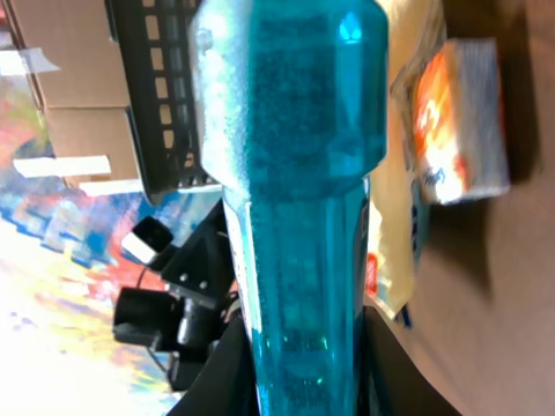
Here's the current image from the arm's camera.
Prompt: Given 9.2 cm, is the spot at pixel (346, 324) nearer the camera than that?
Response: Yes.

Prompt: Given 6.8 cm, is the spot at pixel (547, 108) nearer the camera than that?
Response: No.

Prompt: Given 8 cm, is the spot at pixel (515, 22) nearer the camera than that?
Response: No.

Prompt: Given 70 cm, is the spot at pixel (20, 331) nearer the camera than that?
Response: No.

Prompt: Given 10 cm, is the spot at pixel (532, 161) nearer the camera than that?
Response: No.

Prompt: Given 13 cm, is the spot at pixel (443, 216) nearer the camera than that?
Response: No.

